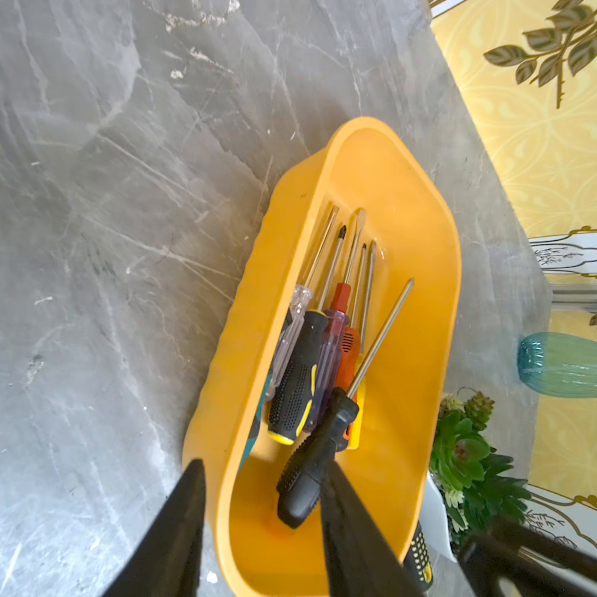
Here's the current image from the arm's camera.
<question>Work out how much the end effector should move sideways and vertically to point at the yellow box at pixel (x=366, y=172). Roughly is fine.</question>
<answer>79 millimetres to the right; 50 millimetres up.</answer>
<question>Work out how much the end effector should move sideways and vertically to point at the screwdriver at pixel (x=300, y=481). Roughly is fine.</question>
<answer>27 millimetres to the right; 112 millimetres down.</answer>
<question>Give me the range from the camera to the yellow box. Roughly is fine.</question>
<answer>243 millimetres.</answer>
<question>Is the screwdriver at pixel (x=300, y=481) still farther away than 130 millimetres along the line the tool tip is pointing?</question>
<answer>No.</answer>
